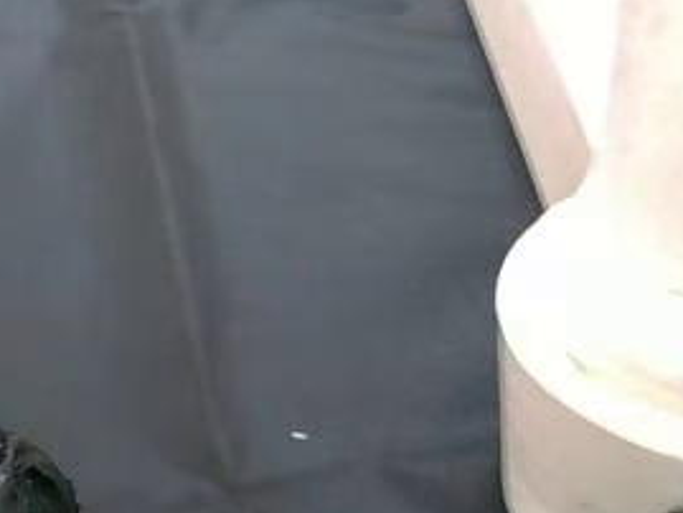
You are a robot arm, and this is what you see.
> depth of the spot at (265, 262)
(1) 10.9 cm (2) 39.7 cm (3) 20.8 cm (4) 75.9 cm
3
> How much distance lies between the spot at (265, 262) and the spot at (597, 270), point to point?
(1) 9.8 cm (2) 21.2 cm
1
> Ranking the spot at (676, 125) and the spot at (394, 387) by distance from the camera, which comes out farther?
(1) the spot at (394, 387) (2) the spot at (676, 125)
1
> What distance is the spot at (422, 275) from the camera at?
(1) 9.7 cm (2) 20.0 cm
2
